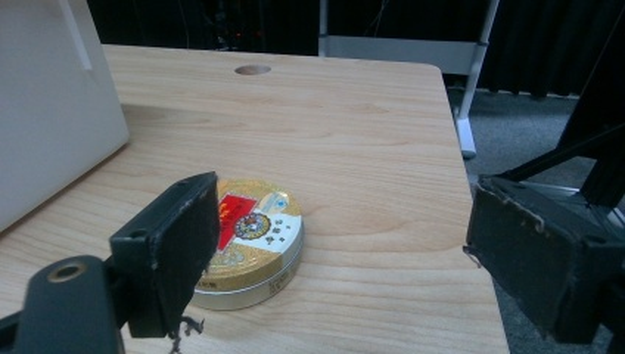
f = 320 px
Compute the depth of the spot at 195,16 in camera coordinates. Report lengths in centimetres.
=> 152.8 cm
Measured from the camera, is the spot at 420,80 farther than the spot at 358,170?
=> yes
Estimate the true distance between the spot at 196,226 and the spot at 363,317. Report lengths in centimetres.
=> 9.4 cm
